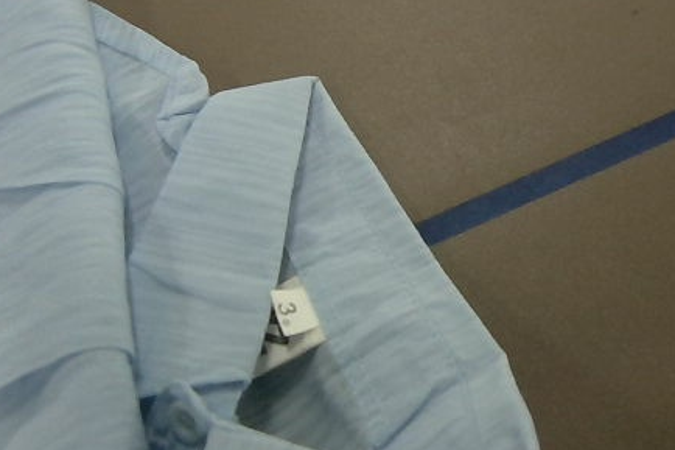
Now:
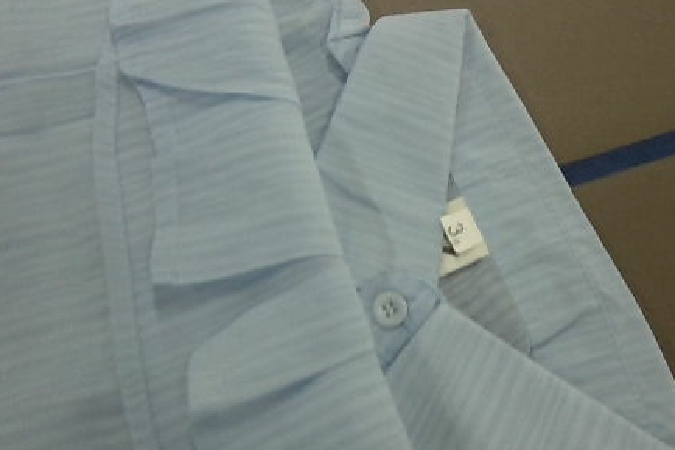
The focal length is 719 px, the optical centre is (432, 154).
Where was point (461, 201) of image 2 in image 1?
[296, 280]
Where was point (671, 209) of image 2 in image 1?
[555, 254]
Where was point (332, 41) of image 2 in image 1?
[162, 119]
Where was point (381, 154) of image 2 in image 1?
[209, 233]
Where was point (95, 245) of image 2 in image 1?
out of view
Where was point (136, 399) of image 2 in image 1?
out of view
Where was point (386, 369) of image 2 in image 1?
out of view
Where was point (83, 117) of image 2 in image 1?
out of view
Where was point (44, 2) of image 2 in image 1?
out of view
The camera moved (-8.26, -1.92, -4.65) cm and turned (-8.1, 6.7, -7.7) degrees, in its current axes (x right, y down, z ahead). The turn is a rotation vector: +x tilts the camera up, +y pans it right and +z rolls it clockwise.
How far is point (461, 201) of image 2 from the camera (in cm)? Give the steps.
In image 1: (296, 280)
Lens distortion: small
Without the rotation = (296, 280) rotated by (8.1, -6.7, 7.7) degrees = (200, 154)
Shift in x = 200 - 461 = -261 px
Pixels from centre = 200 - 432 = -232 px
Depth = (focal length · move right - pixels from centre · move ahead) / shift = (719 · (-8.26) - (-232) · (-4.65)) / (-261) = (-5938.94 - 1078.8) / (-261) = -7017.74 / (-261) = 26.9 cm
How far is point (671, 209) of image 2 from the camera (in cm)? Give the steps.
In image 1: (555, 254)
Lens distortion: small
Without the rotation = (555, 254) rotated by (8.1, -6.7, 7.7) degrees = (462, 161)
Shift in x = 462 - 671 = -209 px
Pixels from centre = 462 - 432 = 30 px
Depth = (focal length · move right - pixels from centre · move ahead) / shift = (719 · (-8.26) - 30 · (-4.65)) / (-209) = (-5938.94 - (-139.5)) / (-209) = -5799.44 / (-209) = 27.7 cm
